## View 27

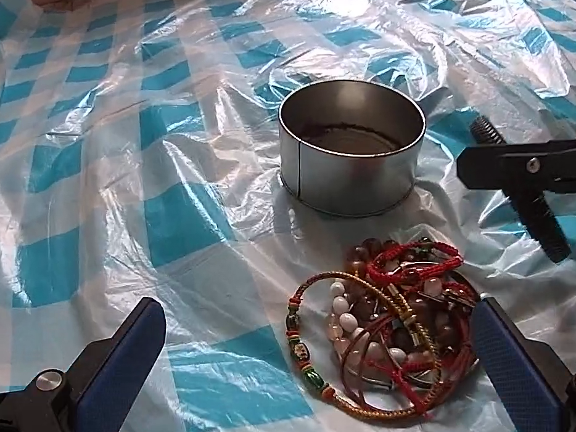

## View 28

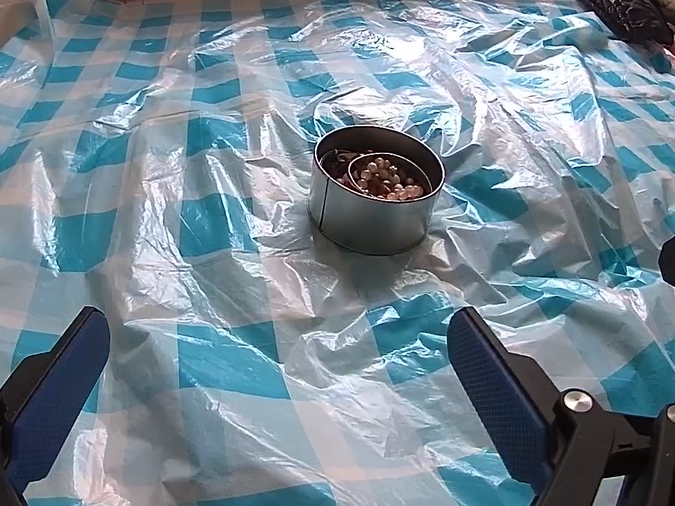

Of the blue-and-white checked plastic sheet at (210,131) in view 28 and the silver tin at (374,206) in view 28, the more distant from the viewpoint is the blue-and-white checked plastic sheet.
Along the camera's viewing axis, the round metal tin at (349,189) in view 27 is 23.1 cm out.
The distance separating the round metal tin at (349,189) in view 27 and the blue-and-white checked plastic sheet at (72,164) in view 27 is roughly 22.4 cm.
